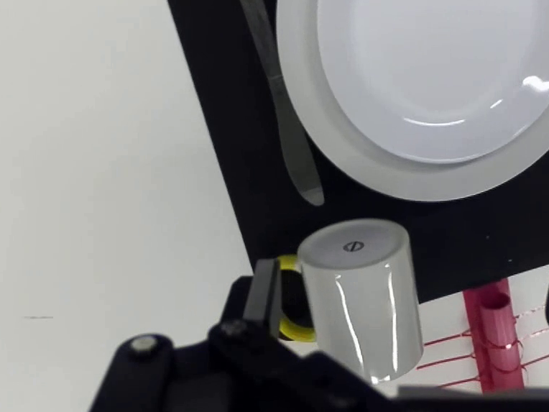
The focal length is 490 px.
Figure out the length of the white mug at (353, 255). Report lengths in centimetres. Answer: 12.2
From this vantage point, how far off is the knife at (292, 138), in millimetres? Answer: 362
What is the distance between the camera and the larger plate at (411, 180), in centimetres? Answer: 36.6
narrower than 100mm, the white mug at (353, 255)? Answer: Yes.
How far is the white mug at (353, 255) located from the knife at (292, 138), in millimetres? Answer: 97
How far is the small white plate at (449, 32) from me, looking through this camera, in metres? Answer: 0.346
